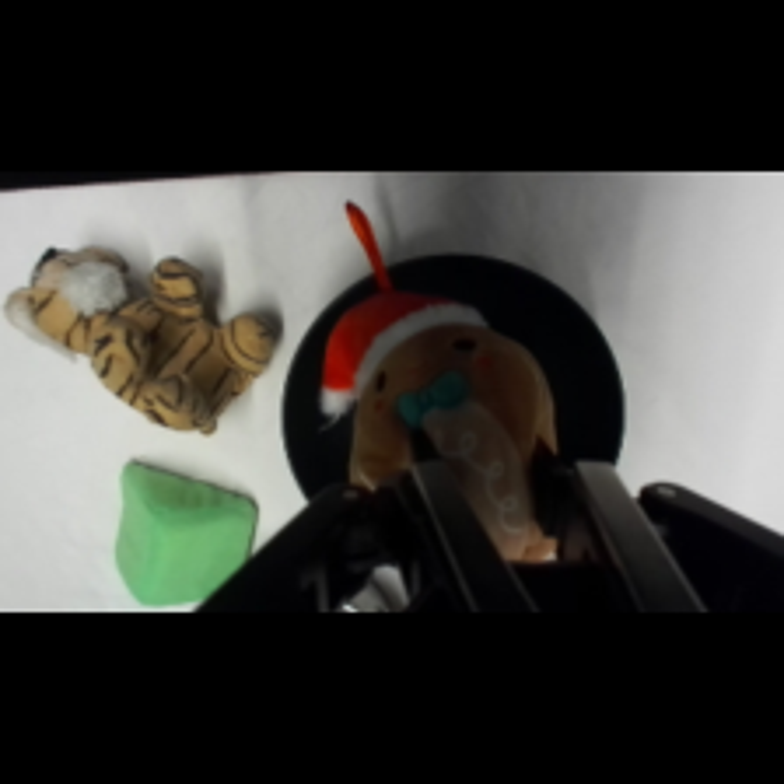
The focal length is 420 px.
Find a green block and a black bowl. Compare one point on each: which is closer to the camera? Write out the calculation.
Green block: at (180, 526), depth ≈ 26.9 cm
Black bowl: at (586, 341), depth ≈ 20.9 cm
Compare the depths: 20.9 < 26.9
Answer: black bowl
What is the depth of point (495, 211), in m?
0.243
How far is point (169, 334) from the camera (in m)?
0.245
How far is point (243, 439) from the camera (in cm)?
29.5
